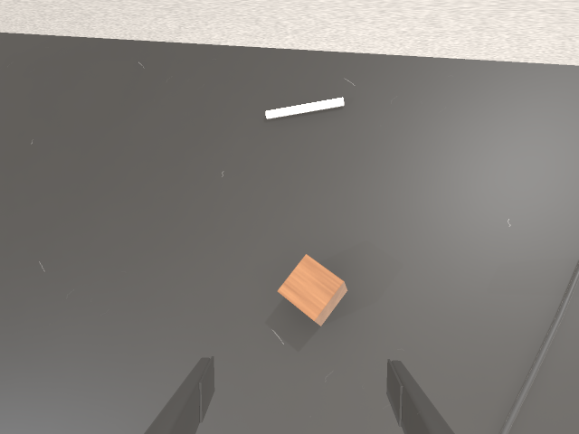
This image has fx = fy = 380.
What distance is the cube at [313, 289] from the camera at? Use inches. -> 9.2 inches
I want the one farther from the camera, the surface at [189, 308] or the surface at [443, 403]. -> the surface at [189, 308]
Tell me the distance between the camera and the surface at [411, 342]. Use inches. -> 9.4 inches
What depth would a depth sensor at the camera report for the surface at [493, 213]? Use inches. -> 10.2 inches
